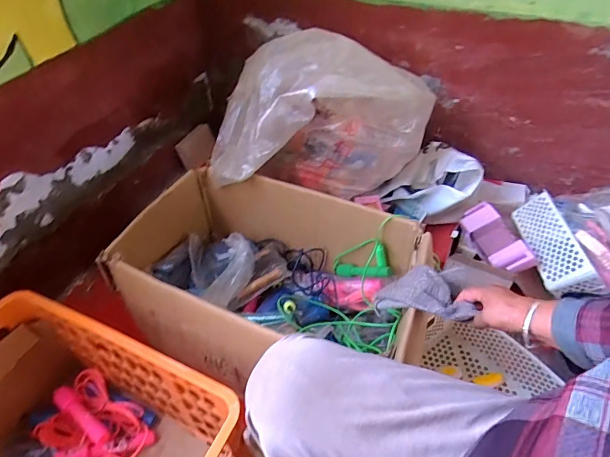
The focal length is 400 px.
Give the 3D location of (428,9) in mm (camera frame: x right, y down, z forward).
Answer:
(328, -580, 1070)

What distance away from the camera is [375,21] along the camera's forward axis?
1.117m

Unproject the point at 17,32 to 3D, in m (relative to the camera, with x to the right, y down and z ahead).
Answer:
(-0.576, -0.393, 0.808)

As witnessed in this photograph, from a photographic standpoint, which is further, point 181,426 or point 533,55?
point 533,55

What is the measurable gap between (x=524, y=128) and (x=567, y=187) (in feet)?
0.758

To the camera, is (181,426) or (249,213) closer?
(181,426)

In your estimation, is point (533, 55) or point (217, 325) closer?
point (217, 325)

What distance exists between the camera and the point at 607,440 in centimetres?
21.9

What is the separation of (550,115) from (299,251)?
2.527 ft

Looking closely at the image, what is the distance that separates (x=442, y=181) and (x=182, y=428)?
2.759 feet

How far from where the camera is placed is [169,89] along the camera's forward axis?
53.63 inches

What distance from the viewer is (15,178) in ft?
2.846

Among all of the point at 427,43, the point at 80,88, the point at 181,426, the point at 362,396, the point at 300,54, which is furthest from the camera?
the point at 427,43

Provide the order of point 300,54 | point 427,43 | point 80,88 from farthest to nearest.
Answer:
point 427,43
point 80,88
point 300,54

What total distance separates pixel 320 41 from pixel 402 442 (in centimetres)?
81.8

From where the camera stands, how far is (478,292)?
0.603 m

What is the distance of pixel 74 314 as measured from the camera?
663mm

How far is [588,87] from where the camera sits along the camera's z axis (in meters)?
0.986

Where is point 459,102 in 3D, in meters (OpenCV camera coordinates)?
(0.434, -0.352, 1.130)

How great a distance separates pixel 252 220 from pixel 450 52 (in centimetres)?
69.6

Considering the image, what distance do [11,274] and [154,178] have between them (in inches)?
19.56

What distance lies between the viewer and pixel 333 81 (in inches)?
31.66

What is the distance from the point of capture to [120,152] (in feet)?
3.745
